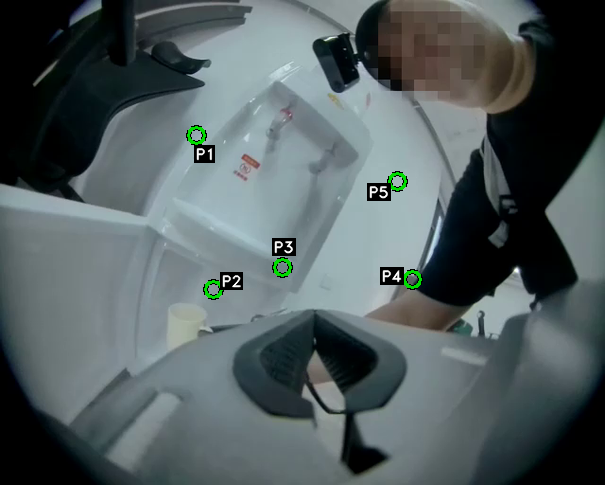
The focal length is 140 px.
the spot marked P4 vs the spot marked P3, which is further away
The spot marked P4.
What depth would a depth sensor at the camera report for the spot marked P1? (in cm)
15.4cm.
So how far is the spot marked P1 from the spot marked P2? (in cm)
38.2cm.
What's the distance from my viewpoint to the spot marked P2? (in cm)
36.4cm.
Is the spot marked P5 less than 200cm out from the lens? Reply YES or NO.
YES.
